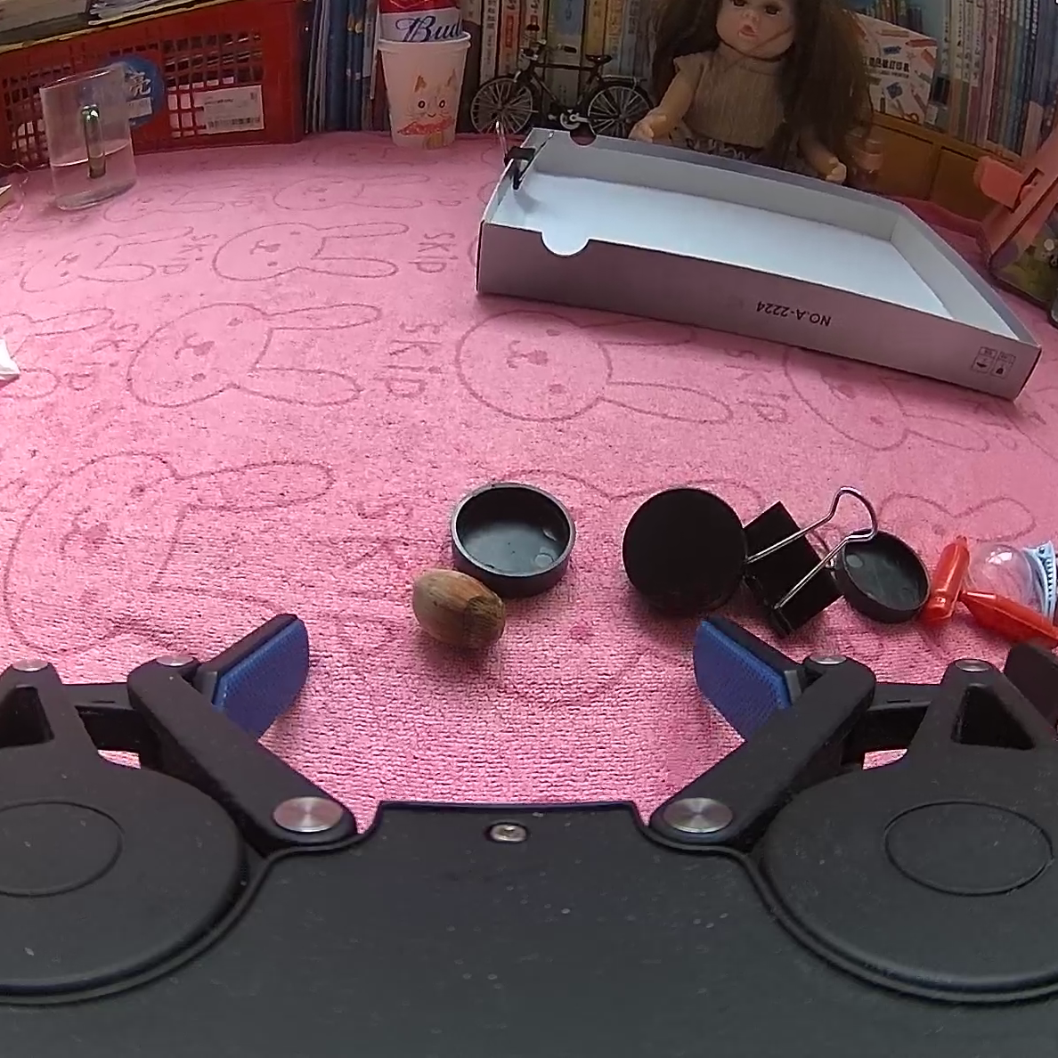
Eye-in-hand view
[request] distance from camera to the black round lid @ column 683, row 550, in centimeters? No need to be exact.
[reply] It's 17 centimeters away.
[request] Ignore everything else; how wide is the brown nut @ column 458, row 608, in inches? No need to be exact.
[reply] Something like 1 inch.
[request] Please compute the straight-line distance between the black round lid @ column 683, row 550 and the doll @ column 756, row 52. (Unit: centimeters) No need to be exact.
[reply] Roughly 46 centimeters.
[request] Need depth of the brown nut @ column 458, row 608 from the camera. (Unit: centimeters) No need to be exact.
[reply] Close to 15 centimeters.
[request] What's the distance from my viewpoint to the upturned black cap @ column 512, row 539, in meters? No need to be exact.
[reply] I'd estimate 0.19 meters.
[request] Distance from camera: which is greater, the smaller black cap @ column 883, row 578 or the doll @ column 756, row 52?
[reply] Probably the doll.
